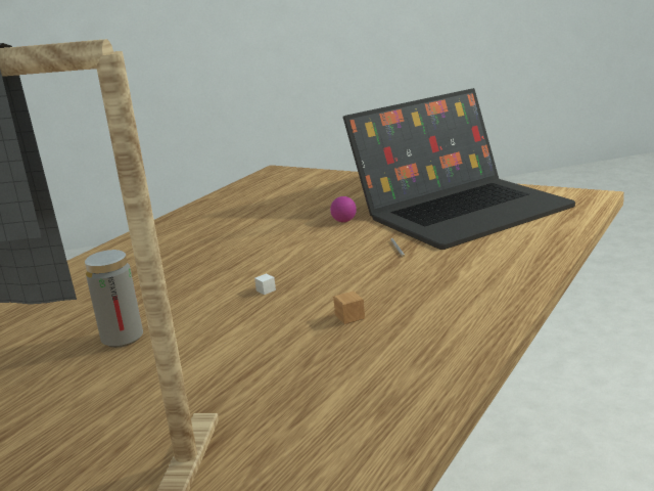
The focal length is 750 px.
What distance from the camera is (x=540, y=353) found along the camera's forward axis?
9.044 feet

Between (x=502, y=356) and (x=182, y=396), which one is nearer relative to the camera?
(x=182, y=396)

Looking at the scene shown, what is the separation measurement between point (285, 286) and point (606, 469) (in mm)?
1383

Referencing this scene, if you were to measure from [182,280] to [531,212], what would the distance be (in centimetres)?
65.8

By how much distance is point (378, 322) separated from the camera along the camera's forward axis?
1.07m

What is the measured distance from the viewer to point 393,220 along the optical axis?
4.710ft

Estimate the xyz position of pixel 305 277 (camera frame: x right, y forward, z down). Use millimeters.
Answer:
(-37, 1250, 54)

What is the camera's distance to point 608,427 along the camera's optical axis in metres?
2.31

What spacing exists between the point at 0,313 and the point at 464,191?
35.95 inches

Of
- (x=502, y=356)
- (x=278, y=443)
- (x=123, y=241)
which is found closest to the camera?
(x=278, y=443)

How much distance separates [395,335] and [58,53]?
0.59 meters

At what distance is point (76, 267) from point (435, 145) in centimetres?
75.6

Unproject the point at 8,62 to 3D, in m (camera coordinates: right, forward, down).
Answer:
(-0.278, 0.653, -0.159)

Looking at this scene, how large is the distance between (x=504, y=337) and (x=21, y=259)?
0.61 meters

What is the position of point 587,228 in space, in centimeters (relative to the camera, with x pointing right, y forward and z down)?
(46.5, 133.8, -3.0)

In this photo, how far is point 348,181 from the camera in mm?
1747

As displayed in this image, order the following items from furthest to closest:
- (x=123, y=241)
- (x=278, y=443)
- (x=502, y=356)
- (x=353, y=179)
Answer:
(x=353, y=179)
(x=123, y=241)
(x=502, y=356)
(x=278, y=443)

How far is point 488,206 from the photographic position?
145.9 centimetres

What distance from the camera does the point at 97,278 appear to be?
1.03 m

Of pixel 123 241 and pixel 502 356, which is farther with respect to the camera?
pixel 123 241

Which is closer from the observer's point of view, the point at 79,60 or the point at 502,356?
the point at 79,60

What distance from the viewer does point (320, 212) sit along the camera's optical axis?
155.9 centimetres

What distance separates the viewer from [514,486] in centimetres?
210.5
